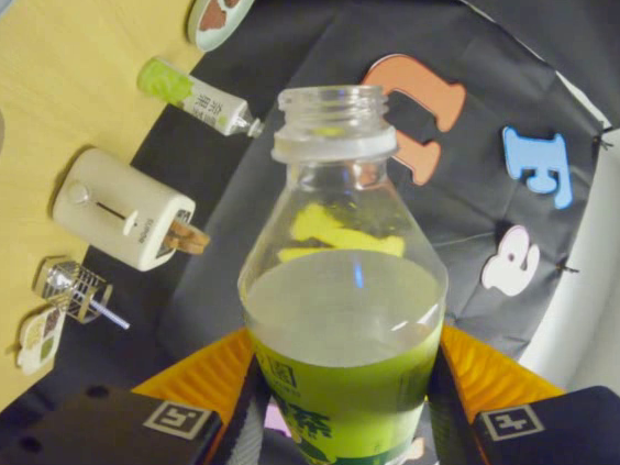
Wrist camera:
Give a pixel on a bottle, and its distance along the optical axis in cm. (x=344, y=295), 9.6 cm
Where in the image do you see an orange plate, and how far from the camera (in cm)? not visible
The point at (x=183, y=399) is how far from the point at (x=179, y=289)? ~68.1 cm
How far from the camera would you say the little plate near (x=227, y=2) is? ~53.7 cm
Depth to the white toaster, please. ~45.0 cm
